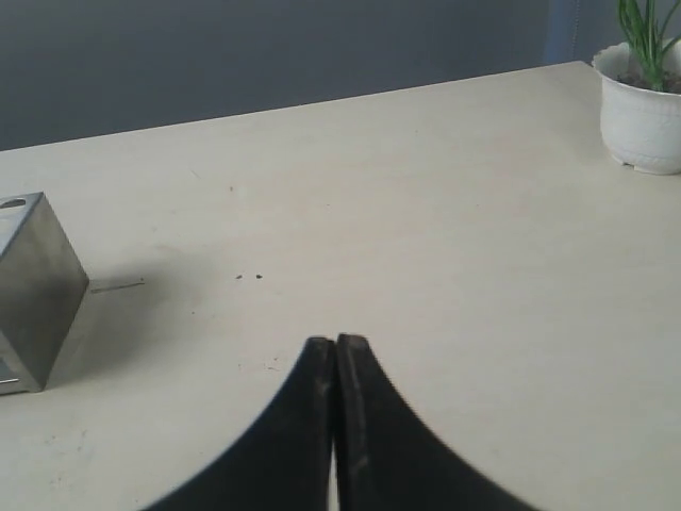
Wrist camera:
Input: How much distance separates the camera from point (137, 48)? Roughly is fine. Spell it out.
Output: Thirty-four inches
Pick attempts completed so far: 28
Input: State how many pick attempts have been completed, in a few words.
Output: 28 pick attempts
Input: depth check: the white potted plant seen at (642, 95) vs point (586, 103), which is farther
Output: Point (586, 103)
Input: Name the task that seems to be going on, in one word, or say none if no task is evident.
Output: None
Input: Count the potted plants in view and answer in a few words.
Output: One potted plant
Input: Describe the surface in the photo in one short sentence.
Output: It is a light beige tabletop with a few dark marks and scratches.
